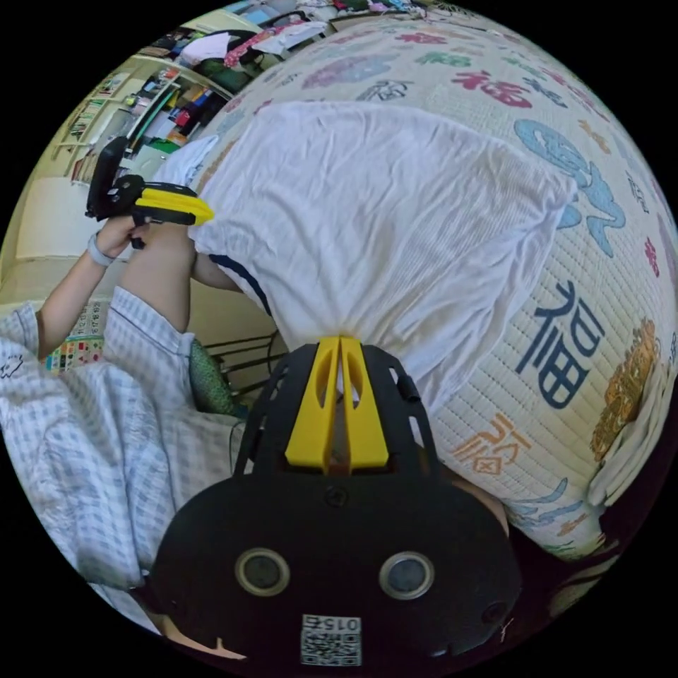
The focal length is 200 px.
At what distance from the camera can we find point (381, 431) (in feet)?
0.219

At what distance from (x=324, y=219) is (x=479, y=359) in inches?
6.53

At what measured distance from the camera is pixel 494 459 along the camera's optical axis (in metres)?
0.117

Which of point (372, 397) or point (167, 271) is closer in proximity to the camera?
point (372, 397)

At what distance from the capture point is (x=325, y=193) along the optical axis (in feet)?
0.500

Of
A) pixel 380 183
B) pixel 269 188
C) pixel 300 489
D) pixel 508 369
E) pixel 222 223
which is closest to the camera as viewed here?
pixel 300 489

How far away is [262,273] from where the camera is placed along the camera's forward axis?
19.0 cm

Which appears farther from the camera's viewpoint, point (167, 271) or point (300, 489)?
point (167, 271)

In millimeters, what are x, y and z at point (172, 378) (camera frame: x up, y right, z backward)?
(-49, -246, -229)

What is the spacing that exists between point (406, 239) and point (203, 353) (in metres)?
0.308

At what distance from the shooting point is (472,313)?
0.381 feet

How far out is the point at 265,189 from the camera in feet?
0.591

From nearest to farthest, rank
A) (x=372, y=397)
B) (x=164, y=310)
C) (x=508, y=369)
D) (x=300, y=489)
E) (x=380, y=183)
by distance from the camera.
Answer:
1. (x=300, y=489)
2. (x=372, y=397)
3. (x=508, y=369)
4. (x=380, y=183)
5. (x=164, y=310)

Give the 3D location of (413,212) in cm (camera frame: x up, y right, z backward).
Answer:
(10.0, 5.5, -12.5)

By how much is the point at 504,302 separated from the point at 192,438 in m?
0.312

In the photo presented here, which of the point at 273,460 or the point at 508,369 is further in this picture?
the point at 508,369

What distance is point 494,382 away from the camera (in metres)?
0.112

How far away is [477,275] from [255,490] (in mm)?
161

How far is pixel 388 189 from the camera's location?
0.130 meters

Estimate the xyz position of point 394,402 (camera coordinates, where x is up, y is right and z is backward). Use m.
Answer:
(-0.023, 0.022, -0.077)

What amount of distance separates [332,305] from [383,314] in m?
0.044

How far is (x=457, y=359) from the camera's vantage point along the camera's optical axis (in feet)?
0.403

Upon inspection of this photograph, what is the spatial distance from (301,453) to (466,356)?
0.119 meters
